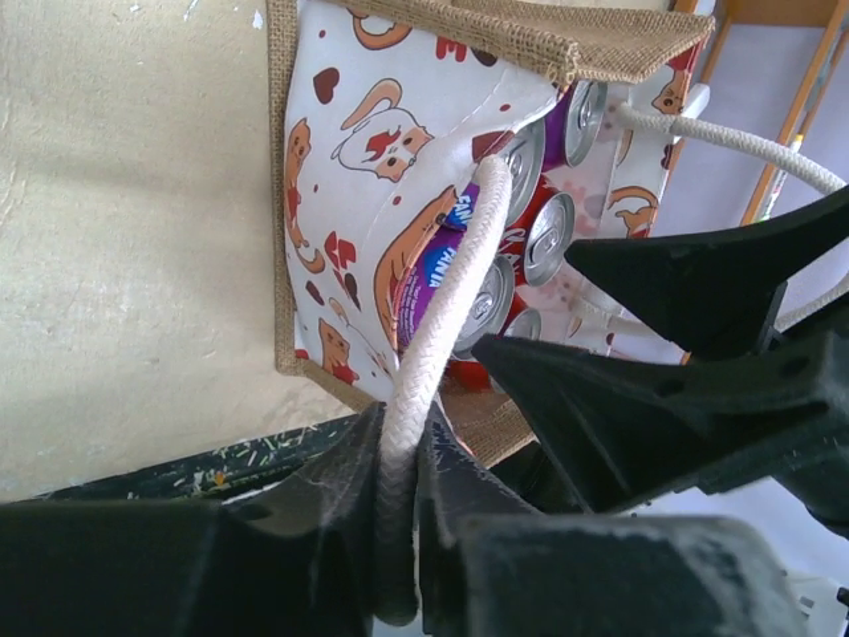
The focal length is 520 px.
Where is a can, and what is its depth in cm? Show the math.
Position in the image: (535, 242)
Edges: (514, 275), (568, 196)
Size in pixels = sqrt((568 - 514)^2 + (275 - 196)^2) = 96 px
True size ≈ 5.4 cm
Depth = focal length * true size / size in pixels = 520 * 5.4 / 96 = 29.2 cm
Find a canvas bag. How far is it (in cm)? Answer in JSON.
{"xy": [561, 43], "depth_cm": 15.3}
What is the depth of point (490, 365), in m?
0.203
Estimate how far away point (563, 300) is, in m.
0.324
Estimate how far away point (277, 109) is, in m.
0.254
